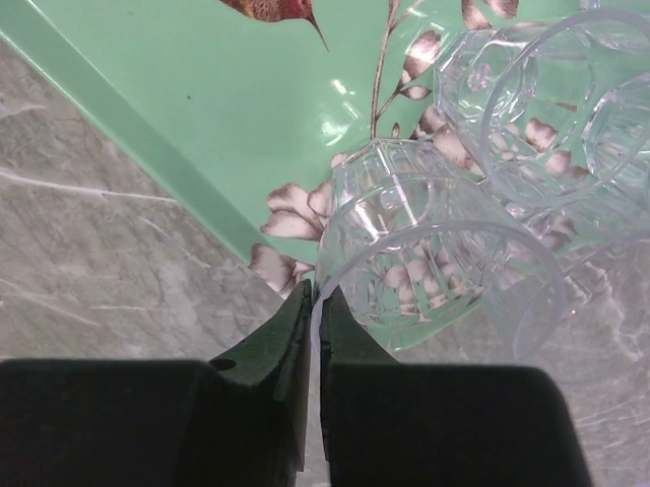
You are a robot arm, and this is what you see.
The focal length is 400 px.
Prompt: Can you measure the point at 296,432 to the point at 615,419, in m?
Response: Roughly 0.450 metres.

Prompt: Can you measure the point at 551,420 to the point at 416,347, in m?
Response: Roughly 0.273 metres.

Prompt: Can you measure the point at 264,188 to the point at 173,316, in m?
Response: Roughly 0.106 metres.

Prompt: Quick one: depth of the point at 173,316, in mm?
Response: Approximately 247 millimetres.

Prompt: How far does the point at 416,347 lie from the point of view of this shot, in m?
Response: 0.293 metres or so.

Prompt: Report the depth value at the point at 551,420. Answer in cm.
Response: Around 3.1 centimetres.

